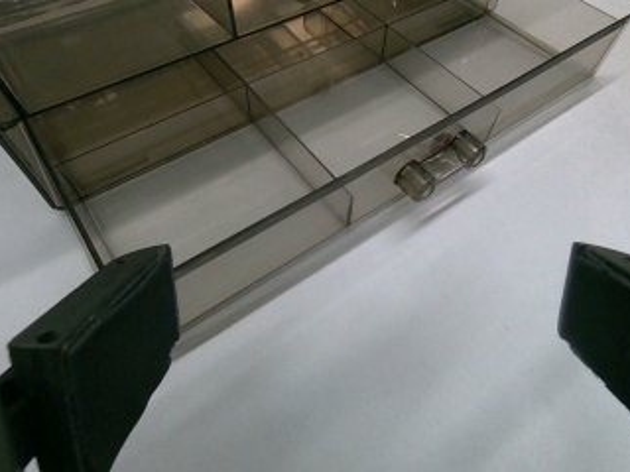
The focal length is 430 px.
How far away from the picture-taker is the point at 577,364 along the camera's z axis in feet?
0.406

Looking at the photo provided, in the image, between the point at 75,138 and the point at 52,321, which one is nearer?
the point at 52,321

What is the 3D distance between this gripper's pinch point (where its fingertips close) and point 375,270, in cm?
3.1

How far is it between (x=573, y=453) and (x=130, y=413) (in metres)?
0.110

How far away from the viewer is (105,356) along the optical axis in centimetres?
6.3

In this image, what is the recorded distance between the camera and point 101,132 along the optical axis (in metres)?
0.156

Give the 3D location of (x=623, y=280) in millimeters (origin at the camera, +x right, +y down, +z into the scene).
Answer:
(48, 7, 66)

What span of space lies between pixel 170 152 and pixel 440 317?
11.8cm

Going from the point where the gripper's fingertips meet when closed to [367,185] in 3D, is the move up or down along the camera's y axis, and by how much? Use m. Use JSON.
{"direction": "up", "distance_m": 0.024}

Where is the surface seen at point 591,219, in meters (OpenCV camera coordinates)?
(0.101, -0.006, 0.153)

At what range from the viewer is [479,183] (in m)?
0.163

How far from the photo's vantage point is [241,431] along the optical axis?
0.115 metres

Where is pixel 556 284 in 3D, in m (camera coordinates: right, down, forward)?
(0.079, 0.016, 0.139)

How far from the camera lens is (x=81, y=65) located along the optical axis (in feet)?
0.418

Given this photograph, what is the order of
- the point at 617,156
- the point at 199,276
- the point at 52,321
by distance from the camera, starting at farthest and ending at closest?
the point at 617,156 → the point at 199,276 → the point at 52,321

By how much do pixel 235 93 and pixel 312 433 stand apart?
0.127m

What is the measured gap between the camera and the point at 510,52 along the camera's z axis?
0.210 meters

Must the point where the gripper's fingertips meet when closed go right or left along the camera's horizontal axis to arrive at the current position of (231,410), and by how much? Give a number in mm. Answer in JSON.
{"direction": "left", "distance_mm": 34}

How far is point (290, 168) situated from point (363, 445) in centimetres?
10.1

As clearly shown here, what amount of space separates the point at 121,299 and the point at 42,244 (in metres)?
0.105

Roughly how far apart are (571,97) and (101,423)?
21.6 centimetres

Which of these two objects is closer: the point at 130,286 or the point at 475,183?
the point at 130,286

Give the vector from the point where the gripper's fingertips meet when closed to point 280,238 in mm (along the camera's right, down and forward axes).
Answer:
(-21, -7, 12)

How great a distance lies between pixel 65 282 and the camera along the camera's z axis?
0.461 ft

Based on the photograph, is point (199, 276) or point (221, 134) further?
point (221, 134)

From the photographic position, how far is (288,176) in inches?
6.50

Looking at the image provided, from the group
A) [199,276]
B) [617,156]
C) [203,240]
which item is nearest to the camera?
[199,276]
